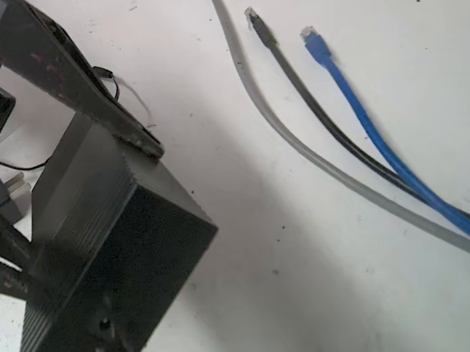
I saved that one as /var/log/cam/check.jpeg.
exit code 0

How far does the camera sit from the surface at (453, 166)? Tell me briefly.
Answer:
31.1 cm from the camera.
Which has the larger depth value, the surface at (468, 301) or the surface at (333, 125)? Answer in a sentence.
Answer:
It would be the surface at (333, 125).
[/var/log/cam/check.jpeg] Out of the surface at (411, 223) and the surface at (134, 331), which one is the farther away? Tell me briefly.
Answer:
The surface at (411, 223).
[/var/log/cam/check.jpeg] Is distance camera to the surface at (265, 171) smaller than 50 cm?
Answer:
yes
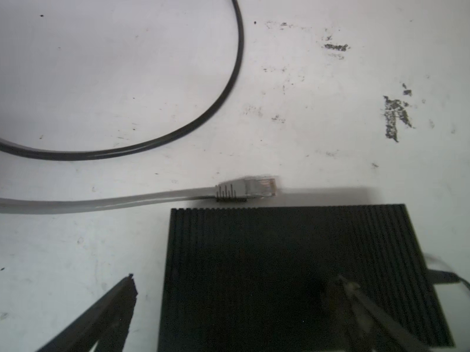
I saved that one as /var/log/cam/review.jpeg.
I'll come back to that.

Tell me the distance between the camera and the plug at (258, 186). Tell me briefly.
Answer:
Around 14.1 cm.
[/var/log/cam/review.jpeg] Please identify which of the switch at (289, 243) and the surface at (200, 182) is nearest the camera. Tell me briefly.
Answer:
The switch at (289, 243), I think.
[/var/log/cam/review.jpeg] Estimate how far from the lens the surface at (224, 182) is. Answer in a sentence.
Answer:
It's 15.0 cm away.
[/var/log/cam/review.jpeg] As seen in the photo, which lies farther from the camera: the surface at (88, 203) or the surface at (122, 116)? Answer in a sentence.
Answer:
My answer is the surface at (122, 116).
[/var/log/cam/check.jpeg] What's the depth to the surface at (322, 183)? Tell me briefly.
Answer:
Close to 30.0 cm.
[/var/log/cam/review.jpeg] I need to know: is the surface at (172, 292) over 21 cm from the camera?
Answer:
no
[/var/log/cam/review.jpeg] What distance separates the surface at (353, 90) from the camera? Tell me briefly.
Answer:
About 18.9 cm from the camera.
